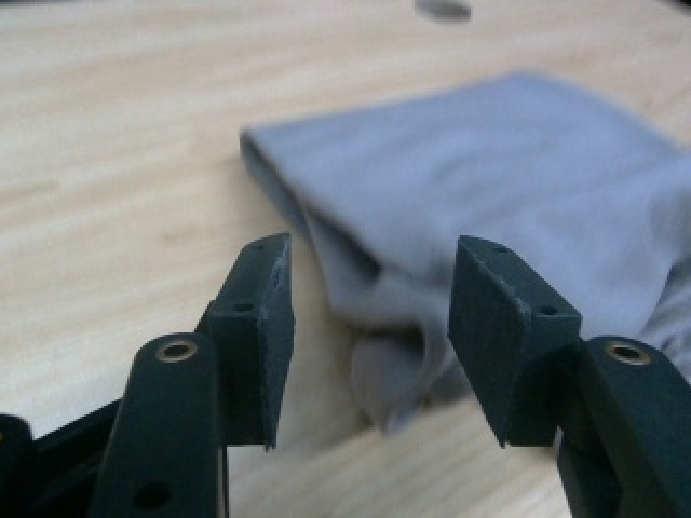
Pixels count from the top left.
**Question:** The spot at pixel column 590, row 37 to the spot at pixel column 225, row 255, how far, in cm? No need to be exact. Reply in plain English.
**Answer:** Taking depth into account, the spot at pixel column 590, row 37 and the spot at pixel column 225, row 255 are 37 cm apart.

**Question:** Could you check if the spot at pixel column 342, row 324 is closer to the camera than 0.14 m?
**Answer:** No

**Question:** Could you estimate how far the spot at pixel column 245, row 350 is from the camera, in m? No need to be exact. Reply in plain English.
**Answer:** The distance between the lens and the spot at pixel column 245, row 350 is 0.07 m.

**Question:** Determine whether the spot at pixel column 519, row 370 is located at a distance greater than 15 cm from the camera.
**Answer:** No

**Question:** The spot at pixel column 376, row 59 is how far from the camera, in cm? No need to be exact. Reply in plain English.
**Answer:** In camera coordinates, the spot at pixel column 376, row 59 has a depth of 33 cm.

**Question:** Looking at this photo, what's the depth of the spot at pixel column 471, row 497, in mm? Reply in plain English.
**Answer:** The depth of the spot at pixel column 471, row 497 is 153 mm.

